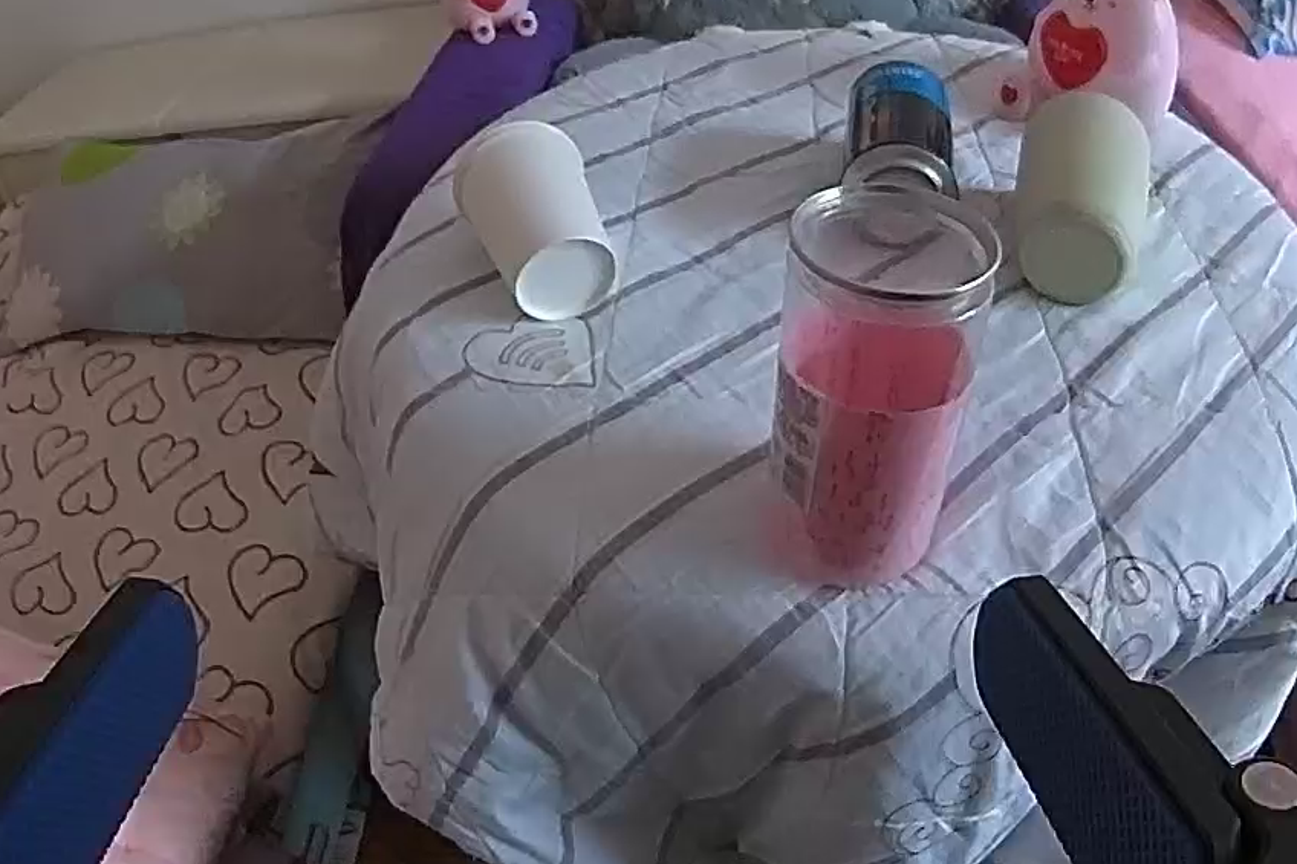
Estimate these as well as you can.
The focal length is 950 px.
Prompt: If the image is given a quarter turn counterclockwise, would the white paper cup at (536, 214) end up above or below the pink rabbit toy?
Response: Below

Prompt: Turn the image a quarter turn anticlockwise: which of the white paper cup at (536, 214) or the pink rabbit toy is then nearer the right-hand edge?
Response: The white paper cup

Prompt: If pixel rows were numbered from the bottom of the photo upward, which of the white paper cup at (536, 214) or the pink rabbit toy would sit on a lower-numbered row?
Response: The white paper cup

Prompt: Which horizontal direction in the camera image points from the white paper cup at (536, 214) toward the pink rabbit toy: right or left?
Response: Right

